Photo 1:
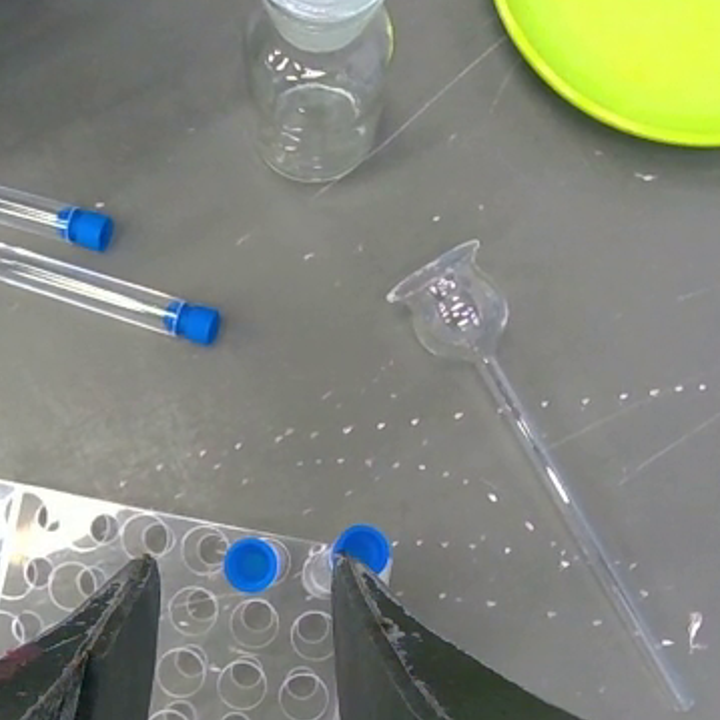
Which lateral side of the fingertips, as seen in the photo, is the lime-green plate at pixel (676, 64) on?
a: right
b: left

a

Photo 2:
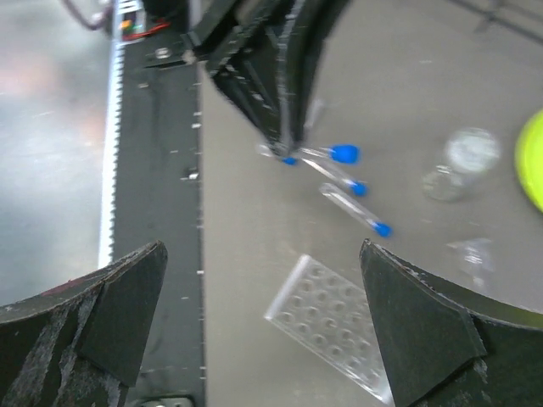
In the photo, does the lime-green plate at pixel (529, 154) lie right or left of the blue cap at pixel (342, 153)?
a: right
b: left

a

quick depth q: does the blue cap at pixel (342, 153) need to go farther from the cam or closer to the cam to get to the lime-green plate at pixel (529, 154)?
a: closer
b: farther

b

